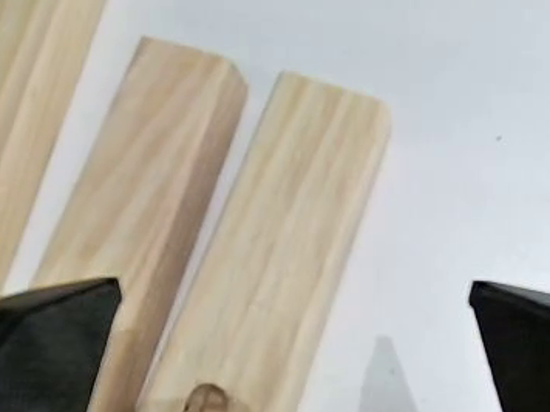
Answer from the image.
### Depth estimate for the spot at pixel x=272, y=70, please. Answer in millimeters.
183 mm.

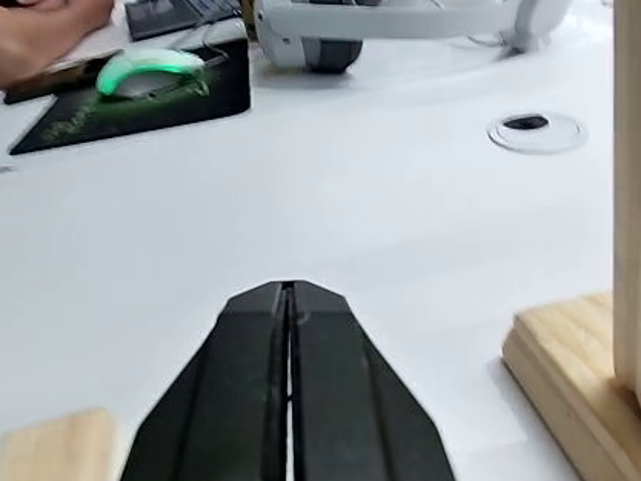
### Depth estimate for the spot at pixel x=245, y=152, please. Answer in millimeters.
372 mm.

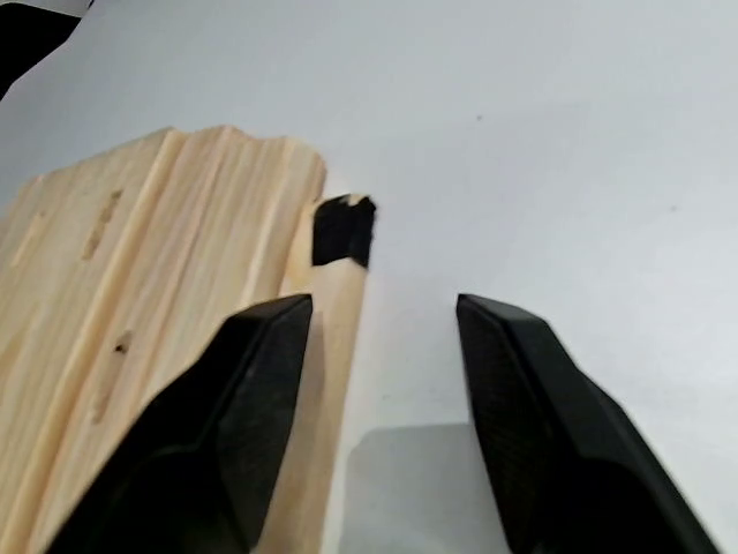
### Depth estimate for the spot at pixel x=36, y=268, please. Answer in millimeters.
185 mm.

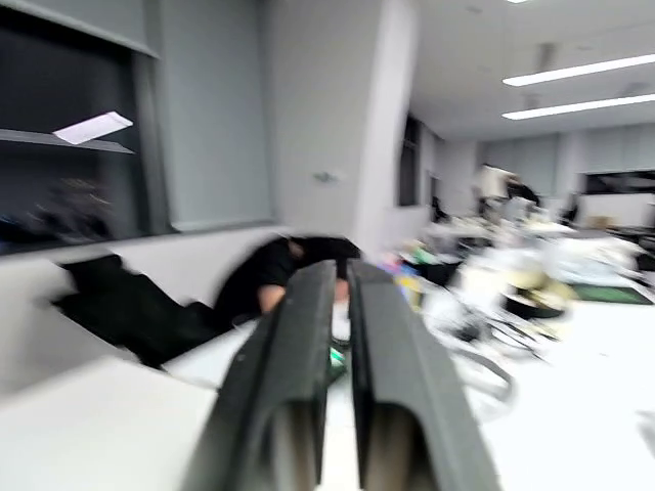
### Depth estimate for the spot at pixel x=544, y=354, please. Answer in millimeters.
719 mm.

